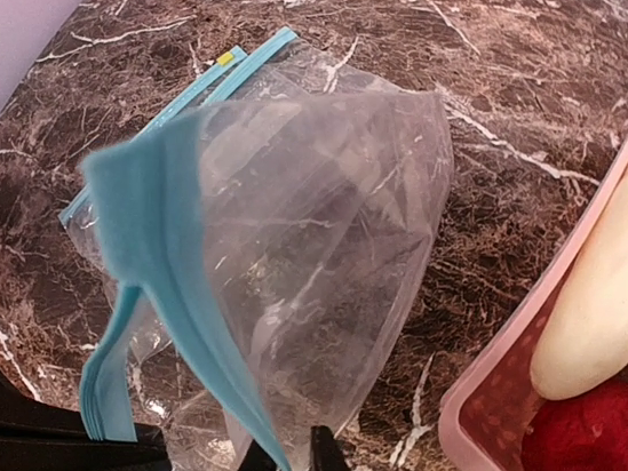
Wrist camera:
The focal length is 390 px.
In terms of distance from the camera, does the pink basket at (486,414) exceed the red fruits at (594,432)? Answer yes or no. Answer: Yes
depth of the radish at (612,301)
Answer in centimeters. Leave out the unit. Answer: 12.6
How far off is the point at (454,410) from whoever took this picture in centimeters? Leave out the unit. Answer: 13.3
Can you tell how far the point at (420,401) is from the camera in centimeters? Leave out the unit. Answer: 21.2
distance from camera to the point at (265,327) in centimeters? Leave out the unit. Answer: 25.4
